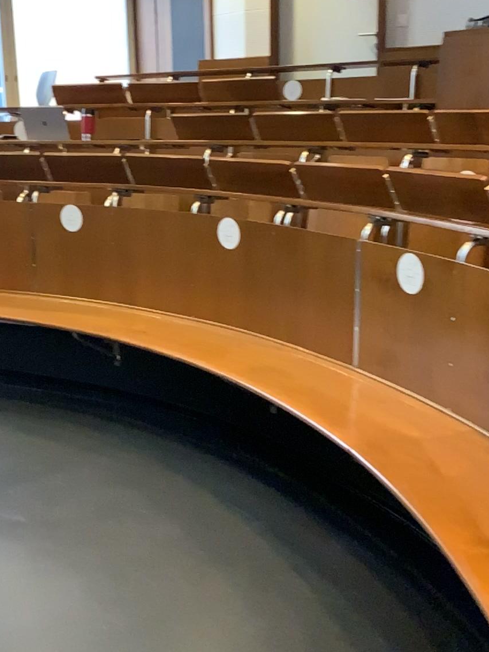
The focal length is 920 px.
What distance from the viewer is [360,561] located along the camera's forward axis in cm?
311

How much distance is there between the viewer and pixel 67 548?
321cm

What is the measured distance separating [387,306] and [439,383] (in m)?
0.41

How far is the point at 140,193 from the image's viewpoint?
4.51 m

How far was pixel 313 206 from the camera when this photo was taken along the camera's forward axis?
12.3 ft

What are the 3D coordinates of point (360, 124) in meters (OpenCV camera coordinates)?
(0.60, -1.04, 4.76)

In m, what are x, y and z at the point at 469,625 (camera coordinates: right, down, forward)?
(0.64, 0.86, 2.71)

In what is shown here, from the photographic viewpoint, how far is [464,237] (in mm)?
2998

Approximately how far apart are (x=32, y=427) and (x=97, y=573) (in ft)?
4.75

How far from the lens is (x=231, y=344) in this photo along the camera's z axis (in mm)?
3845

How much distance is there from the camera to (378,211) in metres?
3.42

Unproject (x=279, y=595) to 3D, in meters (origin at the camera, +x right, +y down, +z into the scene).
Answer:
(0.11, 0.84, 2.91)

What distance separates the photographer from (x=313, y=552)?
10.4 ft

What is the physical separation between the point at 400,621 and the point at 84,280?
8.62 ft

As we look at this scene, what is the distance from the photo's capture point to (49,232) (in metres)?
4.86
